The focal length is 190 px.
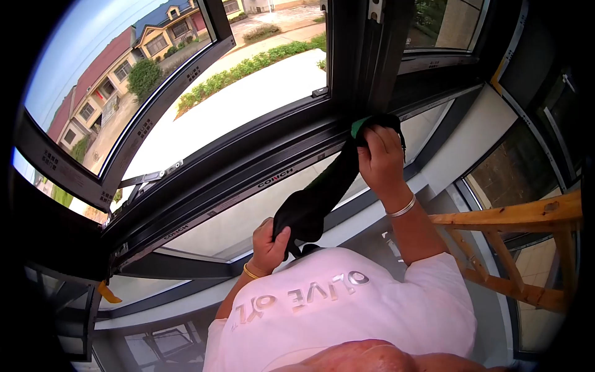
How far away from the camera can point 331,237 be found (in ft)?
3.49

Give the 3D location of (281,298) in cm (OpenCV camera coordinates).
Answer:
(-3.4, 16.3, 24.4)

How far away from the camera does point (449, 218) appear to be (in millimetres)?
639

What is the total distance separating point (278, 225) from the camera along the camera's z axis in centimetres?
32.6

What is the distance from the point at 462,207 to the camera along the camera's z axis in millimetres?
1022

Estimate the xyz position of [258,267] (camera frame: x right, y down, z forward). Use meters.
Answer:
(-0.091, 0.158, 0.342)

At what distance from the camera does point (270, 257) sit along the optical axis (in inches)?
12.99

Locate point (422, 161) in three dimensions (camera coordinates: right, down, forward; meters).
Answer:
(0.758, -0.164, 1.048)

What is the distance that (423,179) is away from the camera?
1.12 meters

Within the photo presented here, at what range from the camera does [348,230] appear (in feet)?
3.53

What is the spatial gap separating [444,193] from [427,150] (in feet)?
1.41

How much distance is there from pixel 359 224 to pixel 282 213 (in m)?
0.86

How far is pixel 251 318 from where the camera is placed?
0.22 m

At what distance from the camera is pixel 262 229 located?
1.090 ft

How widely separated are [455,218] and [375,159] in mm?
628
